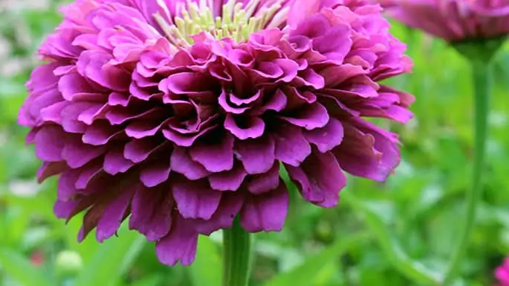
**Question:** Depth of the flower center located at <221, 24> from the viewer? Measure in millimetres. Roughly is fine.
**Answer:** 287

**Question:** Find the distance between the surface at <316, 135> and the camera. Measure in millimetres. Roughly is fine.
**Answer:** 239

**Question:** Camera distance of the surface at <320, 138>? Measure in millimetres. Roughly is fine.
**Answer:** 239

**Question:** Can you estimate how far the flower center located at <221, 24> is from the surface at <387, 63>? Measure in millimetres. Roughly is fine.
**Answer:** 51

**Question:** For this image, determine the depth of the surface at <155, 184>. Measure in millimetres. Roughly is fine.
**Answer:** 235

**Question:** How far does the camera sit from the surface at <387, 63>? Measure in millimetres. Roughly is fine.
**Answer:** 257

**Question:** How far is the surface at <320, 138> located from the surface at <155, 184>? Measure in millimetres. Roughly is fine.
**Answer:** 37

